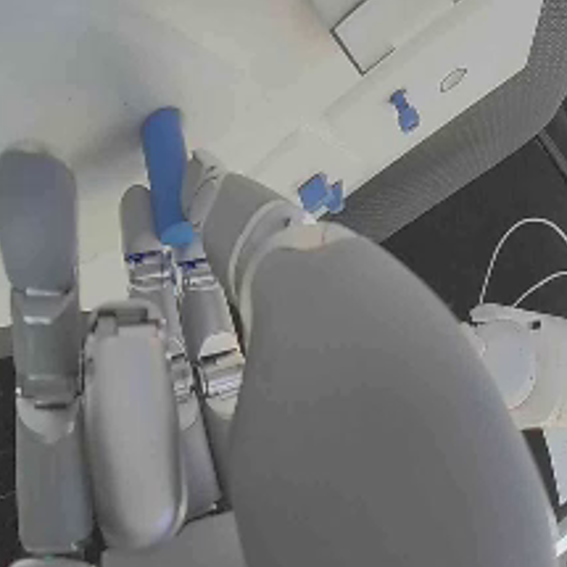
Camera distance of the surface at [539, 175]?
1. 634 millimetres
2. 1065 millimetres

1

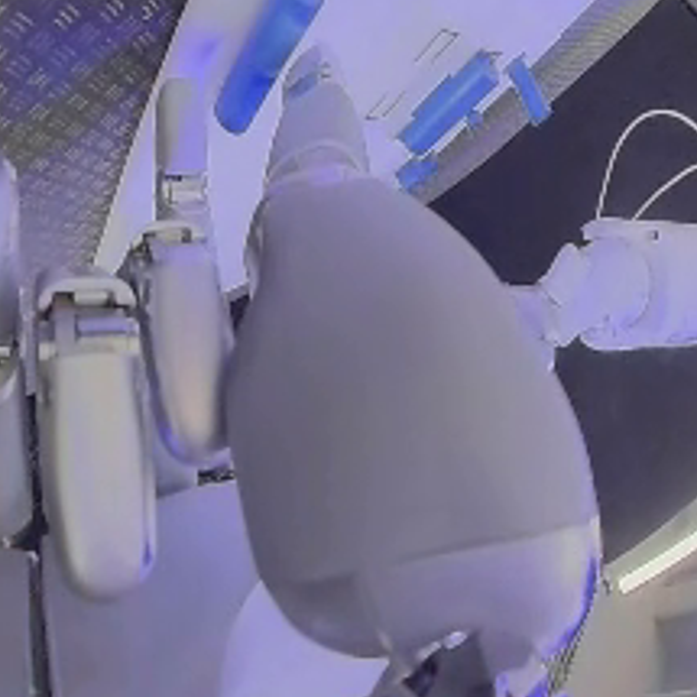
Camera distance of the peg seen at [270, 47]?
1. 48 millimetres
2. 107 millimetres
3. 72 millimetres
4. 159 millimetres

2

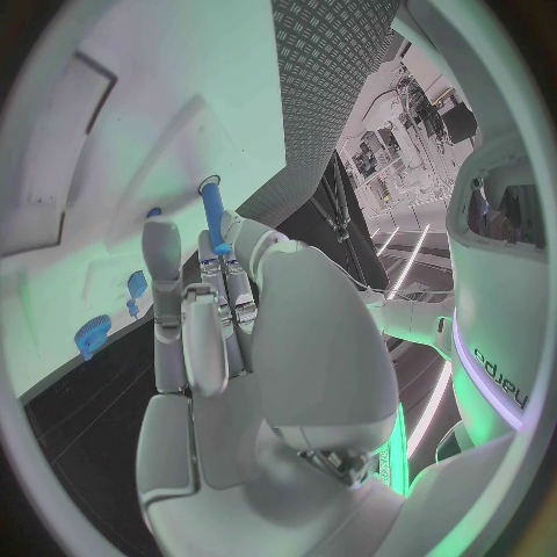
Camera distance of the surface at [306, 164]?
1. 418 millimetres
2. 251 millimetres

2

